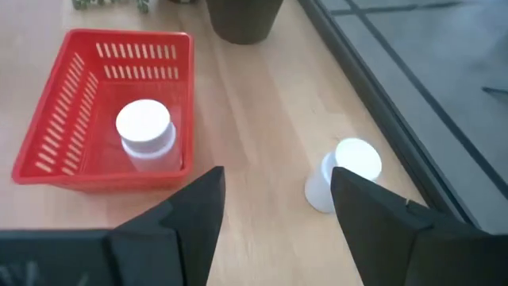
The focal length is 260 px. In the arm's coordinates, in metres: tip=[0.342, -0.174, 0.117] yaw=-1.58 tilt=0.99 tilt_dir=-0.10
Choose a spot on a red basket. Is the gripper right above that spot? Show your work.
Red basket: pixel (117, 67)
Going straight down, the gripper lands at: (245, 254)
Gap right in the picture ≈ -0.142 m
Gap up in the picture ≈ 0.170 m
Picture right, in the arm's axes = (cos(yaw), sin(yaw)) = (cos(-1.58), sin(-1.58)) = (-0.009, -1.000)
Picture up, in the arm's axes = (-sin(yaw), cos(yaw)) = (1.000, -0.009)
Move = gap right * picture right + gap up * picture up = -0.142 * (-0.009, -1.000) + 0.170 * (1.000, -0.009) = (0.171, 0.140) m
Goal = tip + move = (0.342, -0.174) + (0.171, 0.140) = (0.513, -0.034) m
Length of the move = sqrt(0.171^2 + 0.140^2) = 0.221 m
Lined up (within 0.02 m)? 0.221 >= 0.02, so no
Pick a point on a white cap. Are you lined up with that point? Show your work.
White cap: pixel (357, 156)
Going straight down, the gripper lands at: (245, 254)
Gap right in the picture ≈ 0.074 m
Gap up in the picture ≈ 0.053 m
Picture right, in the arm's axes = (cos(yaw), sin(yaw)) = (cos(-1.58), sin(-1.58)) = (-0.009, -1.000)
Picture up, in the arm's axes = (-sin(yaw), cos(yaw)) = (1.000, -0.009)
Move = gap right * picture right + gap up * picture up = 0.074 * (-0.009, -1.000) + 0.053 * (1.000, -0.009) = (0.052, -0.074) m
Goal = tip + move = (0.342, -0.174) + (0.052, -0.074) = (0.394, -0.248) m
Length of the move = sqrt(0.052^2 + (-0.074)^2) = 0.090 m
Lined up (within 0.02 m)? 0.090 >= 0.02, so no
